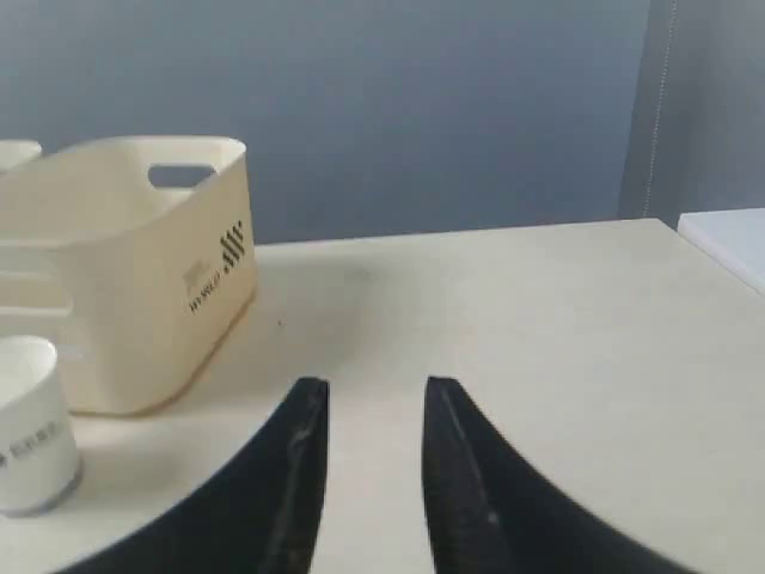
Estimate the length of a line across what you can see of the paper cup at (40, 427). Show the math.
Actual span ~ 10.7 cm
Edge pixels: (40, 337), (40, 511)
Apparent span = 511 - 337 = 174 px
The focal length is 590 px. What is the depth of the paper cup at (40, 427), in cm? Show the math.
Distance = focal length * actual span / apparent span = 590 * 10.7 / 174 = 36.3 cm
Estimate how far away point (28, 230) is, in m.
0.499
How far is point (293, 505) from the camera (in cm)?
7.6
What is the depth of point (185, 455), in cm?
40.1
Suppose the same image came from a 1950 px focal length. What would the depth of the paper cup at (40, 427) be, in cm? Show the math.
Distance = focal length * actual span / apparent span = 1950 * 10.7 / 174 = 119.9 cm
